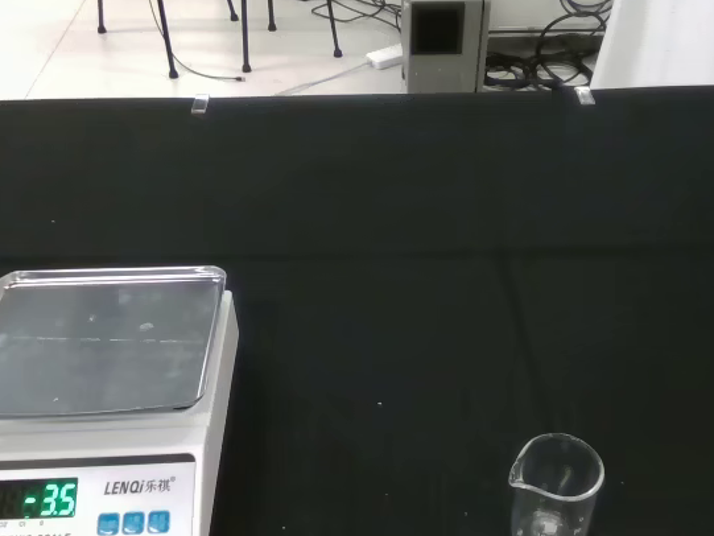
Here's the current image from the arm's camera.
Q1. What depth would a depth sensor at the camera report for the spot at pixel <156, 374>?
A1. Around 58.0 cm

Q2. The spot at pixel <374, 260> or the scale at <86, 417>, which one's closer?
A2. The scale at <86, 417>

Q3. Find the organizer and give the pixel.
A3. I can't spot any organizer.

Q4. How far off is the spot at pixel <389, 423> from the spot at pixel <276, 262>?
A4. Around 22.8 cm

